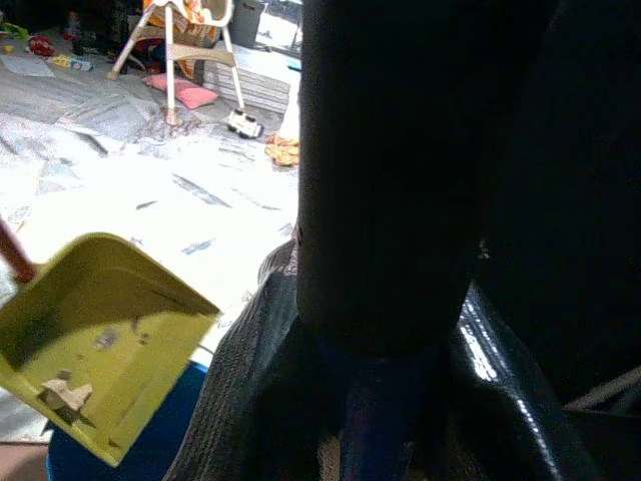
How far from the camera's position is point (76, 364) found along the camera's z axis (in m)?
0.617

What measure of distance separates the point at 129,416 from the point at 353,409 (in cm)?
68.5

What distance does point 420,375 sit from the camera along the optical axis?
0.061 metres

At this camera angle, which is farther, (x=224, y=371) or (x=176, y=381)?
(x=176, y=381)

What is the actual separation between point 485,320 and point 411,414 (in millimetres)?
19

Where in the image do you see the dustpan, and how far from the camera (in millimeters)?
(96, 341), 648 millimeters

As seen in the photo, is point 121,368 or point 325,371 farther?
point 121,368

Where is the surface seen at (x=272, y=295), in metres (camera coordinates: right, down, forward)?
(-0.008, 0.010, 0.066)

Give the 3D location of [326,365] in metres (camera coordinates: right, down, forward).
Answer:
(0.001, 0.020, 0.061)

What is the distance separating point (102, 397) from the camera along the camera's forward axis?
24.38 inches

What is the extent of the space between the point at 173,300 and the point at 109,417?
211mm

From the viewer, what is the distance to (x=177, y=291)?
74.4cm

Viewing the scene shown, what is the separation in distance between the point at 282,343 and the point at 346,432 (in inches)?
0.83

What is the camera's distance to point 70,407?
1.921 ft

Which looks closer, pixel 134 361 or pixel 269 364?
pixel 269 364

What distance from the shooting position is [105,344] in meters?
0.654

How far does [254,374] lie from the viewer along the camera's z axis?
56 mm

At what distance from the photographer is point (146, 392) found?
656 millimetres
